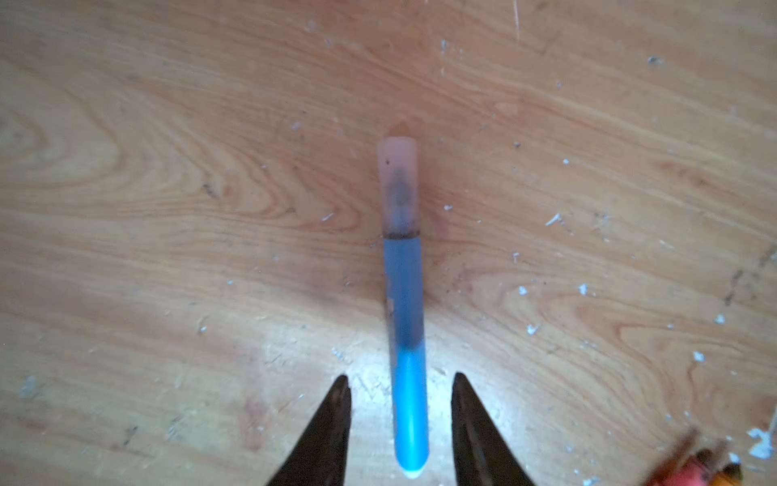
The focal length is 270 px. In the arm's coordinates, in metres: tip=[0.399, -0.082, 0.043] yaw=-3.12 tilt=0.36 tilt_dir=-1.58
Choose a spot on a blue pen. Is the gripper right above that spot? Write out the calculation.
Blue pen: pixel (406, 315)
Going straight down, the gripper lands at: (391, 361)
Offset right in the image ≈ 0.005 m
Offset up in the image ≈ 0.019 m
Image right, in the arm's axes = (cos(yaw), sin(yaw)) = (cos(-3.12), sin(-3.12)) = (-1.000, -0.022)
Image up, in the arm's axes = (-sin(yaw), cos(yaw)) = (0.022, -1.000)
Move = offset right × image right + offset up × image up = 0.005 × (-1.000, -0.022) + 0.019 × (0.022, -1.000) = (-0.005, -0.019) m
Goal = tip + move = (0.399, -0.082) + (-0.005, -0.019) = (0.394, -0.101) m
Length of the move = √((-0.005)² + (-0.019)²) = 0.01965 m
Lined up (within 0.02 m)? 0.01965 < 0.02, so yes
